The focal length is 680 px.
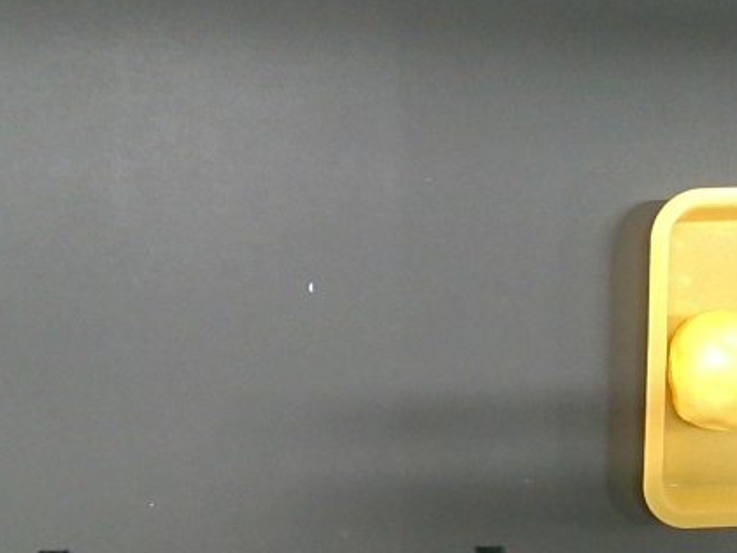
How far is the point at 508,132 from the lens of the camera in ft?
1.78

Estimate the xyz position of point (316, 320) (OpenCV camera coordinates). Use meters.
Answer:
(-0.042, 0.035, 0.536)

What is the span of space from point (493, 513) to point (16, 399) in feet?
1.31

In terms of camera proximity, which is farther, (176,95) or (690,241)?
(690,241)

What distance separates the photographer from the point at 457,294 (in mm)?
545

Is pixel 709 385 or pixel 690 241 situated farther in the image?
pixel 690 241

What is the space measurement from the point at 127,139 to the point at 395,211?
214 mm

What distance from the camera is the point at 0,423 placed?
1.696 feet

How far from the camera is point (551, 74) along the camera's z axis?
0.55 m

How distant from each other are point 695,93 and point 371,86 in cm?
25.1

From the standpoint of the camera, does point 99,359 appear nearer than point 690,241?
Yes

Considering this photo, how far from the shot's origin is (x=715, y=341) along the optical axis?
20.09 inches

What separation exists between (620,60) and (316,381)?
0.34 meters

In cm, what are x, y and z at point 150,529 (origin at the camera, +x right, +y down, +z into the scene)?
(-17.9, 20.7, 53.1)

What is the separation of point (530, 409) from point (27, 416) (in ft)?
1.33

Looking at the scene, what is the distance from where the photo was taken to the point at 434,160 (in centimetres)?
54.0

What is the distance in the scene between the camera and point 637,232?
55.6 cm

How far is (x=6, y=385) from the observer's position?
0.52 meters

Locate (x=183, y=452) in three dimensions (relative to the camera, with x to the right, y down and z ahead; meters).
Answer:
(-0.150, 0.142, 0.531)

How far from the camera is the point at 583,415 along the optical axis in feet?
1.83

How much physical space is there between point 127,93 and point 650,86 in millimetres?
401
